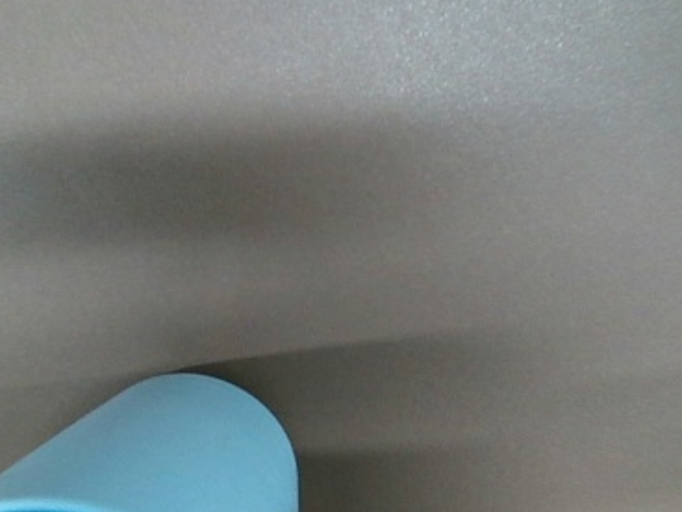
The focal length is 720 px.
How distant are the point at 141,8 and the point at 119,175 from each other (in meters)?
0.040

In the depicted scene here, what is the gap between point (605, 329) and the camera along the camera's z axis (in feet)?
0.624

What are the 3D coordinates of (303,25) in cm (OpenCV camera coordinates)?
(-0.9, -5.5, 17.4)

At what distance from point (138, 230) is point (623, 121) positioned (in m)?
0.125

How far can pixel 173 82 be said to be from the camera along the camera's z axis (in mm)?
176

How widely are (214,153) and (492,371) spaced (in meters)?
0.093

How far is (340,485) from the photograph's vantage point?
20.0cm

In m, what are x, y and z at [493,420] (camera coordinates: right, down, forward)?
(0.042, 0.045, 0.196)

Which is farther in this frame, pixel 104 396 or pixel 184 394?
pixel 104 396

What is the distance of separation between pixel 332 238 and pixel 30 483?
0.310ft

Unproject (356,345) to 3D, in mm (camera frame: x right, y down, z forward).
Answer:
(4, 24, 191)

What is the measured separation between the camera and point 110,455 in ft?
0.416

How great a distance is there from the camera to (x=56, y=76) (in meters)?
0.176

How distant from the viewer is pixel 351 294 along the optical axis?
18.8cm

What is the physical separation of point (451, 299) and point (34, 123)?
11.4cm

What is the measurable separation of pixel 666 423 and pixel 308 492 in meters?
0.102

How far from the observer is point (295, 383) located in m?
0.193

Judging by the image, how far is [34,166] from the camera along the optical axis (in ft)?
0.591

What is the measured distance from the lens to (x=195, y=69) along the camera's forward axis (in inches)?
6.92
